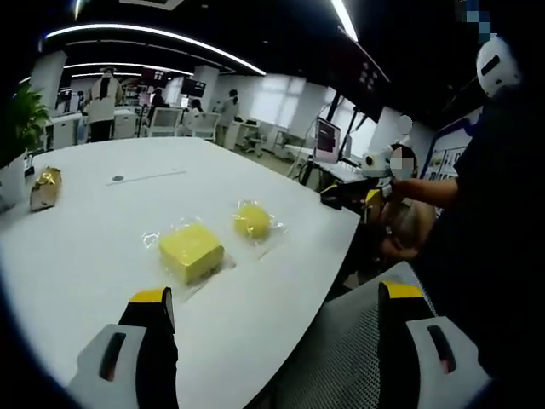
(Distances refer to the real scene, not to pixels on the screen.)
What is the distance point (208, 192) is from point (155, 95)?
9.626 ft

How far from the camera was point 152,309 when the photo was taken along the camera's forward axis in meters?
0.064

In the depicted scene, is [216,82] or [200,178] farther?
[216,82]

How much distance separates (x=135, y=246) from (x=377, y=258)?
1077 millimetres

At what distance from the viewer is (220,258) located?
0.282m

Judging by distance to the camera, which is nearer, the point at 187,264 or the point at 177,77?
the point at 187,264

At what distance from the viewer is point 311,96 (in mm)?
4279

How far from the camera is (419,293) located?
6.7 cm

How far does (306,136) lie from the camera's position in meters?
4.534

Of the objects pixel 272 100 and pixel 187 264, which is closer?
pixel 187 264

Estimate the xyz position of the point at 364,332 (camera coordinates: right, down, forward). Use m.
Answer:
(0.106, 0.152, 0.156)

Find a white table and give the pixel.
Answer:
(102,247)

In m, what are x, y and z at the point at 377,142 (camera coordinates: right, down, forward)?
(2.547, -1.559, 3.813)

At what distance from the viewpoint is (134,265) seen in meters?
0.209

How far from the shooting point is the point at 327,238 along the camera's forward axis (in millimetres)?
482

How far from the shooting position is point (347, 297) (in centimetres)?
25.1

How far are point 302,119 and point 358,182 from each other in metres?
4.724

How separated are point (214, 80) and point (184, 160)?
6.572 m
